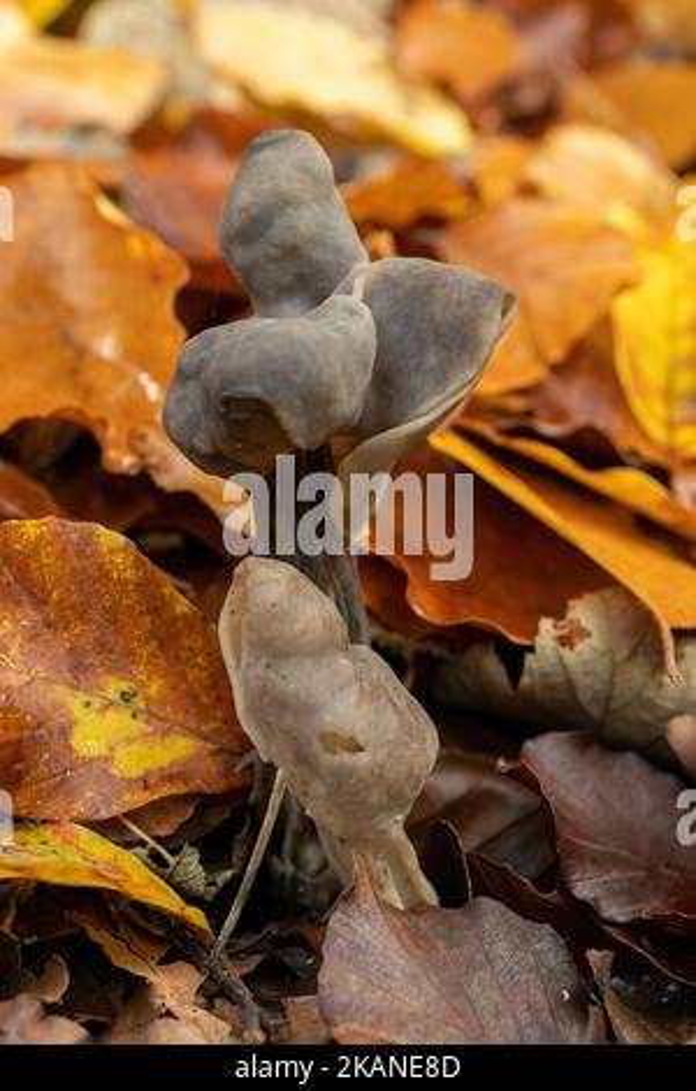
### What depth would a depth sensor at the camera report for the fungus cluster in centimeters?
~22.0 centimeters

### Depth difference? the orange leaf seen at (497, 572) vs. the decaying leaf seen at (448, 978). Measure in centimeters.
~4.8 centimeters

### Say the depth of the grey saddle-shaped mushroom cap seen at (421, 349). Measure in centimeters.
~23.1 centimeters

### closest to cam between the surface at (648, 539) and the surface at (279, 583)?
the surface at (279, 583)

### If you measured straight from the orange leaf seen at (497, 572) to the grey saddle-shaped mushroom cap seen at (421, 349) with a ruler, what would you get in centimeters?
~4.6 centimeters

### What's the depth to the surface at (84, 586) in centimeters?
~24.6 centimeters

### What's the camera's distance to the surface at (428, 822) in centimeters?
~25.4 centimeters

